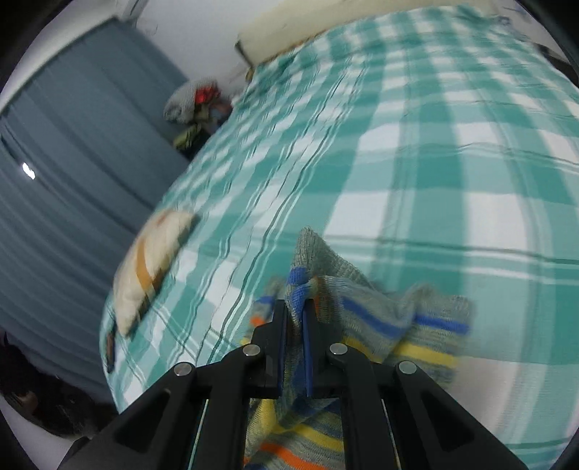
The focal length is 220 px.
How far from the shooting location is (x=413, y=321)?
5.89 inches

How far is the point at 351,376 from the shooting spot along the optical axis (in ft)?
0.20

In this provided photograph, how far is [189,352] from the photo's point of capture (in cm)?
28.1

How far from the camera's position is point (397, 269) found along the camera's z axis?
193 millimetres

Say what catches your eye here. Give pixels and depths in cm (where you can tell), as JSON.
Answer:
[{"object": "cream pillow", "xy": [152, 267], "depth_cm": 43.7}, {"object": "garment", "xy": [380, 321]}]

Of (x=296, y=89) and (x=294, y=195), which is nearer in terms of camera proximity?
(x=294, y=195)

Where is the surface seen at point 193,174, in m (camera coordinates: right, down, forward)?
(-0.430, -0.312, 0.857)

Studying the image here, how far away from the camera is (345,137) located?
37.3cm

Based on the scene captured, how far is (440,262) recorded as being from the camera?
171 millimetres

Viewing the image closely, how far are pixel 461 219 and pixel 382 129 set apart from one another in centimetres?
23.7

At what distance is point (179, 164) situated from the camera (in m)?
1.58

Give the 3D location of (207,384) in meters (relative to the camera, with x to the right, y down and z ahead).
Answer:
(-0.030, 0.047, 0.062)

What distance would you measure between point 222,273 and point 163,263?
0.707 ft

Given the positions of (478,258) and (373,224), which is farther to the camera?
(373,224)

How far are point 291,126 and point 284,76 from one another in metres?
0.62

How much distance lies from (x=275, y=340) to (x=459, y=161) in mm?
291

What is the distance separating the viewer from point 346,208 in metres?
0.27

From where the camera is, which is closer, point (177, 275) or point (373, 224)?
point (373, 224)
